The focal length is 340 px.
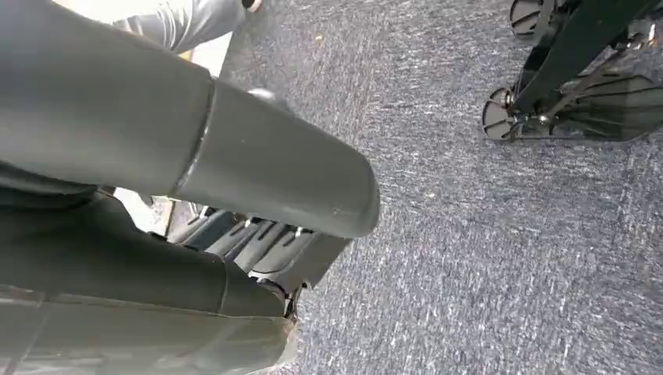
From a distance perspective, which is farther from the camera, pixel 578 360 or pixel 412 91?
pixel 412 91

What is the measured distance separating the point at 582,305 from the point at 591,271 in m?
0.046

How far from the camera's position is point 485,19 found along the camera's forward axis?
59.4cm

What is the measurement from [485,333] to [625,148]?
1.035 ft

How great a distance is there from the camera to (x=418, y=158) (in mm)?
622

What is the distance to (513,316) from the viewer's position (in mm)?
480

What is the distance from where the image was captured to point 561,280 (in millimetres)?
452

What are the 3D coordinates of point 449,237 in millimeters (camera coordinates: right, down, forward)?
(195, 80, 559)

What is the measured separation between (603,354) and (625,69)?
0.373 metres

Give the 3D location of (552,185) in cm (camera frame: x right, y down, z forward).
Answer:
(31.6, -0.6, 48.1)

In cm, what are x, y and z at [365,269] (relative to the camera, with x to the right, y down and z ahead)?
(6.4, 15.3, 64.7)

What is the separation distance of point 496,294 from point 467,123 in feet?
0.922

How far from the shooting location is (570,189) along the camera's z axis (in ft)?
1.530

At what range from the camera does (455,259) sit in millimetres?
546

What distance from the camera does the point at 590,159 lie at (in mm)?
459

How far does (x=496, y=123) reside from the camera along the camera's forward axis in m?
0.540

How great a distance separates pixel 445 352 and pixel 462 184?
0.270m

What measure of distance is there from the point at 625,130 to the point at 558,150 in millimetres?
76

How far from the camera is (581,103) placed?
465 mm

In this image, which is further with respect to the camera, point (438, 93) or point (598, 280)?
point (438, 93)

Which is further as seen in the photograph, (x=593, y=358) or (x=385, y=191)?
(x=385, y=191)
